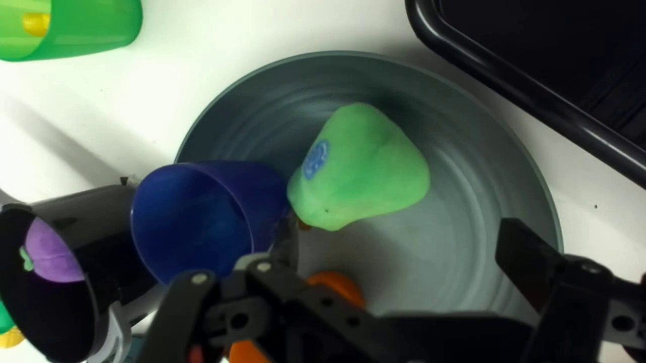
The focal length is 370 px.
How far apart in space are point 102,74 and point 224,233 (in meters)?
0.166

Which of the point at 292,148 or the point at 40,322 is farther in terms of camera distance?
the point at 40,322

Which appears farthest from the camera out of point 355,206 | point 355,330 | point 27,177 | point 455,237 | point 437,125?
point 27,177

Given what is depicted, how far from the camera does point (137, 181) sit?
0.313 metres

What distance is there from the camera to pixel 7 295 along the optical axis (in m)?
0.276

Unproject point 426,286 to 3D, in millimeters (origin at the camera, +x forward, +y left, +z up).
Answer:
(257, -71, -72)

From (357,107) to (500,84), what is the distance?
0.075 meters

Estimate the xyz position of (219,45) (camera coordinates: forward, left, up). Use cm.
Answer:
(26.2, 7.5, 9.8)

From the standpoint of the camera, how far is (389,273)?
10.36 inches

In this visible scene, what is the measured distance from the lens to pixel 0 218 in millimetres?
252

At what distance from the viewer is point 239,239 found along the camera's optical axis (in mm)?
268

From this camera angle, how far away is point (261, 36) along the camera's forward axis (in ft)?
0.826

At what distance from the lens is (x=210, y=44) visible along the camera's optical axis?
26.4 centimetres

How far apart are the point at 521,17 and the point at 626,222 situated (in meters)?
0.131

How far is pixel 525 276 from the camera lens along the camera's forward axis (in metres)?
0.136

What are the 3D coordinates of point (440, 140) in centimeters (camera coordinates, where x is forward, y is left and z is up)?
(22.1, -6.9, 2.5)

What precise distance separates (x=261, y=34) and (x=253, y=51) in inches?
0.50

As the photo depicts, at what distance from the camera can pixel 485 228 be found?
0.745ft

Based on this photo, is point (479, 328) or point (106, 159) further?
point (106, 159)

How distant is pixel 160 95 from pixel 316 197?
0.581 ft

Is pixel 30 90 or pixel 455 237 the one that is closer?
pixel 455 237

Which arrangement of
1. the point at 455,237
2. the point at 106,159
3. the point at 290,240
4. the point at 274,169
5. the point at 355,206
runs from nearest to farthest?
the point at 290,240 < the point at 355,206 < the point at 455,237 < the point at 274,169 < the point at 106,159

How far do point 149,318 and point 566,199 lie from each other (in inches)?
14.18
